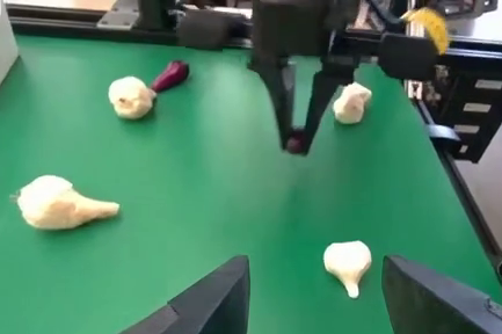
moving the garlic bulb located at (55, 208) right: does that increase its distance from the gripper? no
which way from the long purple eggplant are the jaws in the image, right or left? right
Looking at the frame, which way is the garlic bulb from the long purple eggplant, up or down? down
